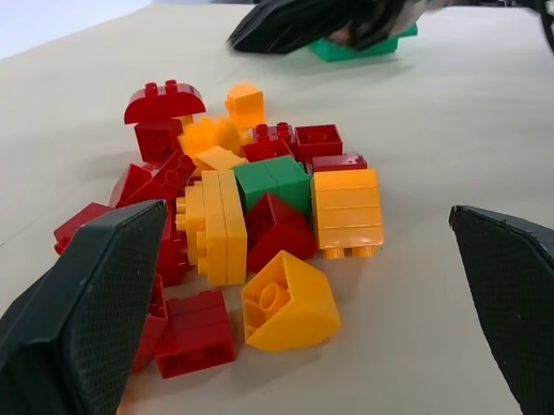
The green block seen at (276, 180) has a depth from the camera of 22.2 cm.
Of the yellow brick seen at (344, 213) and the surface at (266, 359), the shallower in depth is the surface at (266, 359).
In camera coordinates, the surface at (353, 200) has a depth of 20.6 cm.
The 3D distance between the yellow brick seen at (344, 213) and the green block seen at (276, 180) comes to 4.1 cm.
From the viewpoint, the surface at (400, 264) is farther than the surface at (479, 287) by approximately 12.7 cm.
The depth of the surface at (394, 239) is 23.5 cm.
